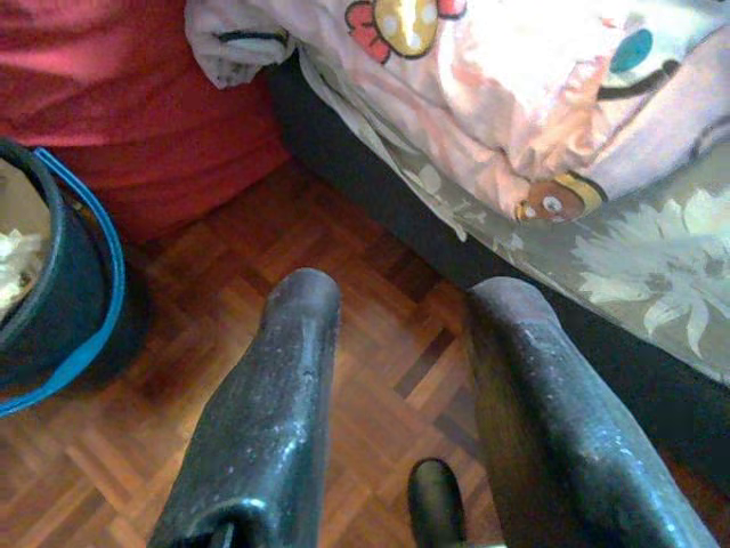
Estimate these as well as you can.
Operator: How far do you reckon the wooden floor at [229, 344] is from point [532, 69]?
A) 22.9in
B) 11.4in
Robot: A) 22.9in
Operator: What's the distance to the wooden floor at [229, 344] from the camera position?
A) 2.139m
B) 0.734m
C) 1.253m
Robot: B) 0.734m
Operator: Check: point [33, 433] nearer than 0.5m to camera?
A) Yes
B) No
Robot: B) No
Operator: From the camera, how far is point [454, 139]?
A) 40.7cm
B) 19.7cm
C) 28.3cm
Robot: A) 40.7cm
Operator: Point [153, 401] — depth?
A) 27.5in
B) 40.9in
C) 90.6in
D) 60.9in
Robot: A) 27.5in
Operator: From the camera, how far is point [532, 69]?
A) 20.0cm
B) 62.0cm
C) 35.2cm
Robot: C) 35.2cm
